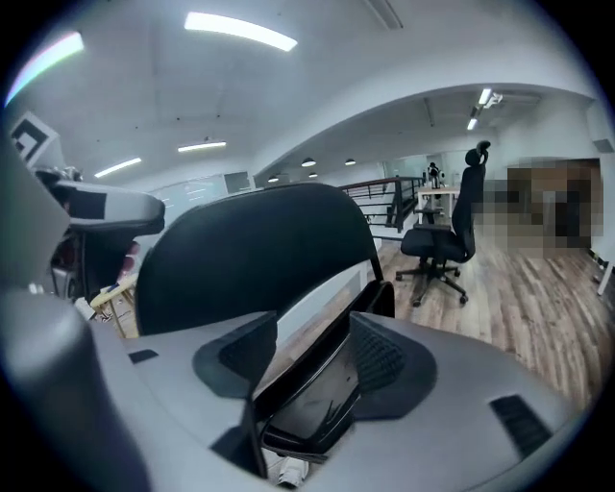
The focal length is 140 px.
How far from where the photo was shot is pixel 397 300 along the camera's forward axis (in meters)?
1.05
